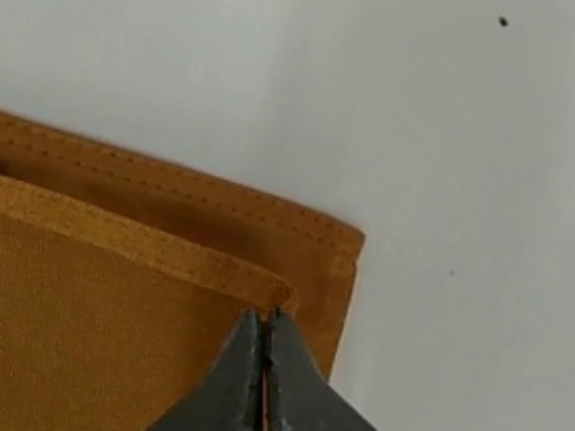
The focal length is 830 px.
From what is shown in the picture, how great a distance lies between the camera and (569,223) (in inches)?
8.87

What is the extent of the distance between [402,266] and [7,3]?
0.369 ft

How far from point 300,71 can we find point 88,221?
0.062 m

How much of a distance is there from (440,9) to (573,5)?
0.132ft

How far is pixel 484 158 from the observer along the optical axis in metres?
0.217

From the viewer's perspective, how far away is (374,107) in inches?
8.13

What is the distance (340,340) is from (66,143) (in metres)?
0.080

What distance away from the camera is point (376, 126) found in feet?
0.679

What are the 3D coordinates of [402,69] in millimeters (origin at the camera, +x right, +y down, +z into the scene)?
(29, -37, 208)

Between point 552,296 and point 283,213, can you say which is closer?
point 283,213

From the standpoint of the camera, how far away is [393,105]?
20.8 centimetres

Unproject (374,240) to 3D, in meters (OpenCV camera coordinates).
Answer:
(0.022, 0.006, 0.208)

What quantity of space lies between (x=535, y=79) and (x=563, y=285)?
56 millimetres

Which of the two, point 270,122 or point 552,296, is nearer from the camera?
point 270,122

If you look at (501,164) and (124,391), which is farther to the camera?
(501,164)

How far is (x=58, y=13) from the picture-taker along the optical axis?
0.183 m

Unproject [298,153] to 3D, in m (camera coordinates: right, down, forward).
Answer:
(0.003, -0.015, 0.201)

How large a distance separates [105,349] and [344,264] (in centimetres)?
6.0

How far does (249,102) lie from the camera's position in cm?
19.7

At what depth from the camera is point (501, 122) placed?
218 millimetres

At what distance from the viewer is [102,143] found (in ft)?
0.610
